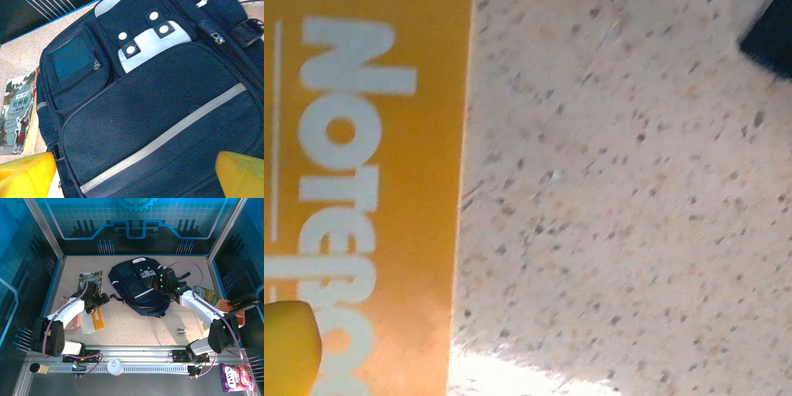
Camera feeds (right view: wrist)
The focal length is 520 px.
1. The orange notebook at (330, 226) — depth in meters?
0.130
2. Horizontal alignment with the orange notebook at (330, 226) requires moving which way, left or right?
left
